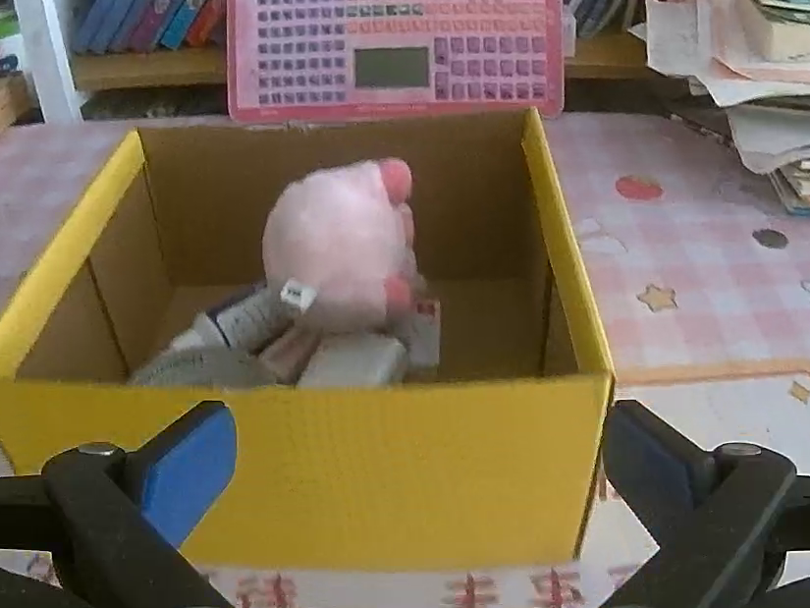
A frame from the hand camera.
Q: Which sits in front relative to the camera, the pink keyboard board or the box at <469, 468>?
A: the box
